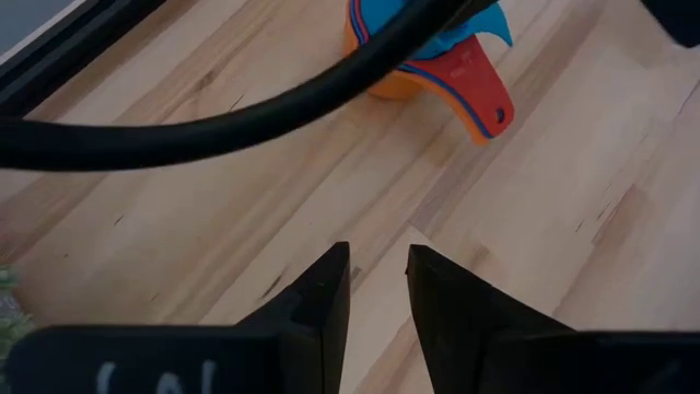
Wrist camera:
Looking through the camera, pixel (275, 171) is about 26.1cm away.
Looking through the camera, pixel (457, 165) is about 28.6cm away.
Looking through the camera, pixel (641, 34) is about 34.1cm away.
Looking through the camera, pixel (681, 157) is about 32.6cm away.
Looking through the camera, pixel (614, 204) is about 30.5cm away.
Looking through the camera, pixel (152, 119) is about 25.2cm away.
